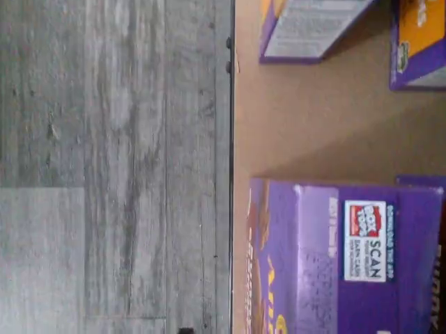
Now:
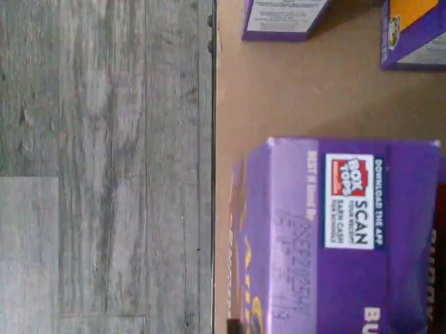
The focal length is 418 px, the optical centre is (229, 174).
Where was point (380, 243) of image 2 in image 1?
[391, 276]
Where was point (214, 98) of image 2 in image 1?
[232, 116]
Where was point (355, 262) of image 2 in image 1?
[369, 293]
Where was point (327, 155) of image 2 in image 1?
[346, 201]
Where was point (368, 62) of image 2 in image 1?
[378, 82]
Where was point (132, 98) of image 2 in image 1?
[152, 113]
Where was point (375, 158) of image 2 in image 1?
[388, 205]
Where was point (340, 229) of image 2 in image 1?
[357, 265]
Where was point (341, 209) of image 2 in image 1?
[358, 247]
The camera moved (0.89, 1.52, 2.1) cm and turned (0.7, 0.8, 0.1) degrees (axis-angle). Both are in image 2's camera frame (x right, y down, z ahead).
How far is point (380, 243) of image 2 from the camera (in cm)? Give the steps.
In image 1: (391, 276)
Lens distortion: small
Without the rotation = (391, 276) rotated by (-0.7, -0.8, -0.1) degrees = (385, 281)
Shift in y = 281 - 243 = 38 px
Pixels from centre = 281 - 174 = 107 px
Depth = (focal length * move down - pixels from centre * move ahead) / shift = (418 * 1.52 - 107 * 2.1) / 38 = (635.36 - 224.7) / 38 = 410.66 / 38 = 10.8 cm
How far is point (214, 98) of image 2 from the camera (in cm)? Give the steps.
In image 1: (232, 116)
Lens distortion: small
Without the rotation = (232, 116) rotated by (-0.7, -0.8, -0.1) degrees = (226, 121)
Shift in y = 121 - 98 = 23 px
Pixels from centre = 121 - 174 = -53 px
Depth = (focal length * move down - pixels from centre * move ahead) / shift = (418 * 1.52 - (-53) * 2.1) / 23 = (635.36 - (-111.3)) / 23 = 746.66 / 23 = 32.5 cm
